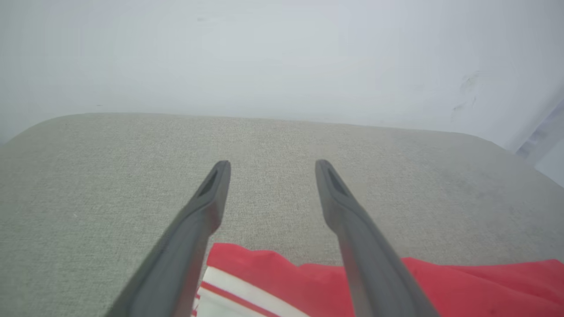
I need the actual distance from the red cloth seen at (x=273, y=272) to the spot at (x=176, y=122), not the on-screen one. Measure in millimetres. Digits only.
351
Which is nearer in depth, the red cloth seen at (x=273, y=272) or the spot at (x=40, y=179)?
red cloth seen at (x=273, y=272)
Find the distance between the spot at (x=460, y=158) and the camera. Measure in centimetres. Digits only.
43.5
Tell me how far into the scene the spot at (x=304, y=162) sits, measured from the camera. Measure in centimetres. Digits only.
34.5
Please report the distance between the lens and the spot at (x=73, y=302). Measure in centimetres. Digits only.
16.2
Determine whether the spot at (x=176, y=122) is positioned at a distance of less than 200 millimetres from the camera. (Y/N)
N
